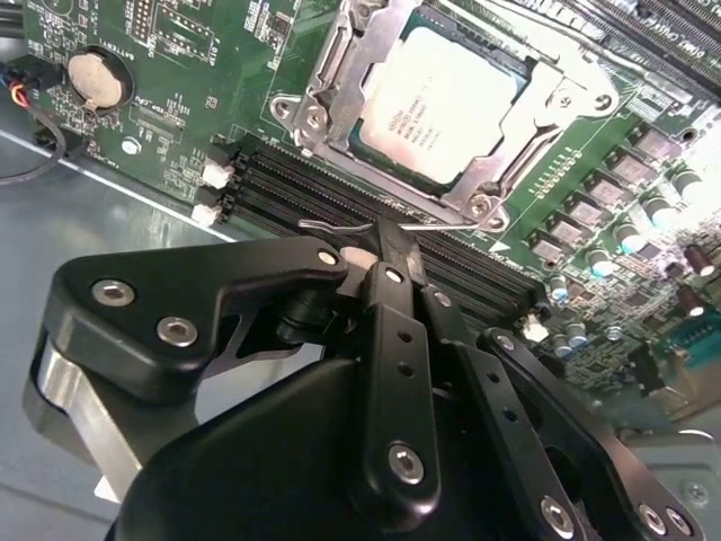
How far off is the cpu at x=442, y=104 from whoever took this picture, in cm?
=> Its depth is about 14.9 centimetres.
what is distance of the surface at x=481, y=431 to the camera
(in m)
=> 0.080 metres from the camera.
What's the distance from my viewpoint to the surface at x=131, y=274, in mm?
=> It's roughly 76 millimetres from the lens.
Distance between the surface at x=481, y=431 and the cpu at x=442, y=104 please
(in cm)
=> It's about 10.9 centimetres.
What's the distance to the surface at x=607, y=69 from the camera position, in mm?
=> Around 141 millimetres.
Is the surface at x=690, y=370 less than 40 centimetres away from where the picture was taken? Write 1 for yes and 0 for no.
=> 1
